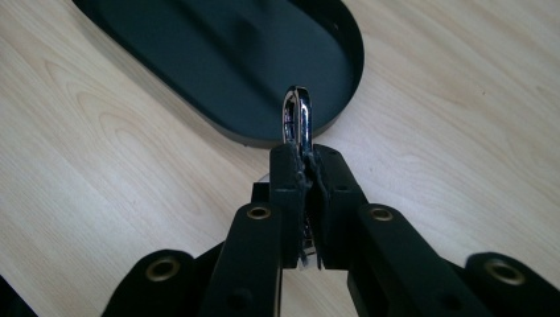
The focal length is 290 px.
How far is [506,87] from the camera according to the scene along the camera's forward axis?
0.874 ft

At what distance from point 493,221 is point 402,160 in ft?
0.29

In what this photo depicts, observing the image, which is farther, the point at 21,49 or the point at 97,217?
the point at 21,49

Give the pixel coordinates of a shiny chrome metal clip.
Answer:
[297, 119]

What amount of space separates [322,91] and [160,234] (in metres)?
0.18

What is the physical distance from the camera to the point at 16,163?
0.781 ft

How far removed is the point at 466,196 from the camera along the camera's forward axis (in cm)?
24.3

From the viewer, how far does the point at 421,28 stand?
0.28 m

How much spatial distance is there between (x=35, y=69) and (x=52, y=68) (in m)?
0.01

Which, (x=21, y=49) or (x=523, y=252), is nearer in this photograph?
(x=523, y=252)

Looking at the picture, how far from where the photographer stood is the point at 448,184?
0.24m

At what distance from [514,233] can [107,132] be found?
35.4 centimetres

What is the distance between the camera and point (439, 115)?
0.847 feet

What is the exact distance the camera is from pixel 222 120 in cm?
24.8

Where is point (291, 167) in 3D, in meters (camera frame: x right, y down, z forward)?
(0.004, 0.003, 0.090)

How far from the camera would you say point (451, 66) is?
0.884 ft

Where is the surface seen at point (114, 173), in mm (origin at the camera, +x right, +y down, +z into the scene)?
(-138, 13, 238)
